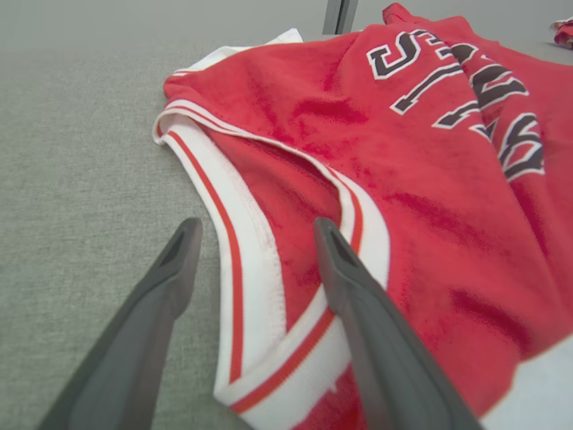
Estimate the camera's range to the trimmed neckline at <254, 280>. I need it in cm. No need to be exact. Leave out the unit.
11
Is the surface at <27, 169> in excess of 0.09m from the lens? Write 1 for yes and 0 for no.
1
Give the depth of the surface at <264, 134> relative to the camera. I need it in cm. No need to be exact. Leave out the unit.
17
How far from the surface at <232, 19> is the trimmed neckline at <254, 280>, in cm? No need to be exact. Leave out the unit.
61
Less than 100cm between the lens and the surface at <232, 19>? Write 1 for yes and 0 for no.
1
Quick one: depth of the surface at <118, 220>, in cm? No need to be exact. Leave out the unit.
13
